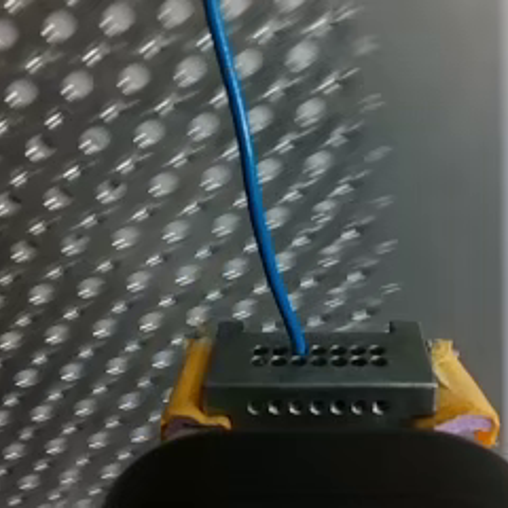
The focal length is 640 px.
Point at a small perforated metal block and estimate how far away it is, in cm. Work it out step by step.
Location: (358, 386)
Opposite edges: (206, 375), (432, 375)
Apparent span = 432 - 206 = 226 px
Real span ≈ 4.0 cm
Distance from the camera = focal length · real span / apparent span = 640 · 4.0 / 226 = 11.3 cm
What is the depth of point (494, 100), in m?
0.237
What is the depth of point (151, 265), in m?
0.259
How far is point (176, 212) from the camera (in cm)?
24.9
